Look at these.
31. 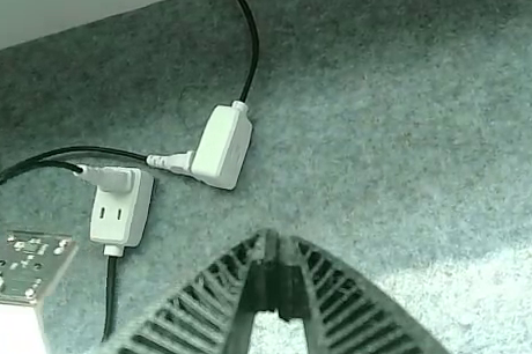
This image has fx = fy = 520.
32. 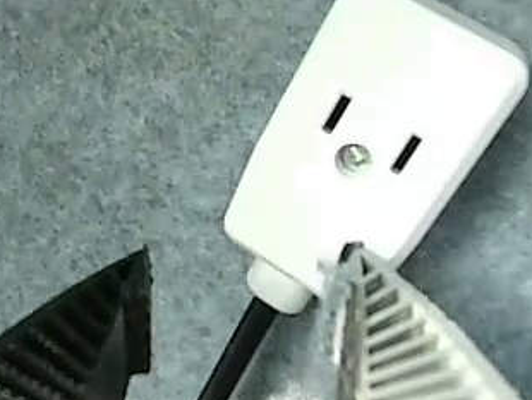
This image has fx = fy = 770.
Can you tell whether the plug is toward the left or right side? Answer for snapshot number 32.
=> Right.
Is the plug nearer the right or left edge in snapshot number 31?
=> Left.
